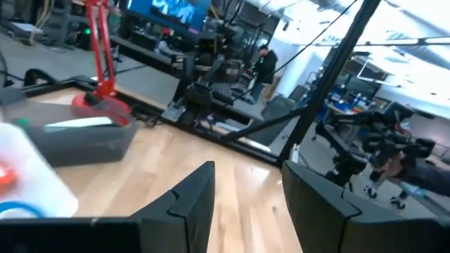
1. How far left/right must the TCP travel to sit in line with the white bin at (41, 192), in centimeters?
Looks like 23.0cm left.
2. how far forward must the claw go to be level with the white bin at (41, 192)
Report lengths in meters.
About 0.127m along the axis.
